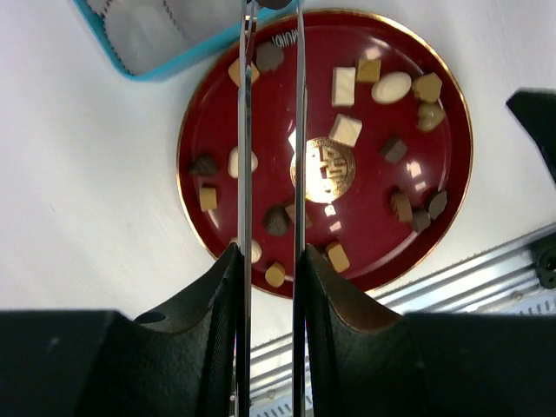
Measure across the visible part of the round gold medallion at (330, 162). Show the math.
Actual size: about 6.7 cm
Opposite edges: (330, 141), (330, 201)
Size in pixels = 201 - 141 = 60 px
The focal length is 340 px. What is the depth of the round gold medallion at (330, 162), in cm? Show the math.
Depth = focal length * actual size / size in pixels = 340 * 6.7 / 60 = 38.0 cm
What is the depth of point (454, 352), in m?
0.03
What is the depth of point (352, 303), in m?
0.08
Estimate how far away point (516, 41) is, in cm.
33.7
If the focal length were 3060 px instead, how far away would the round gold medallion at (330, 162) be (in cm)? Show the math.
Depth = focal length * actual size / size in pixels = 3060 * 6.7 / 60 = 341.7 cm
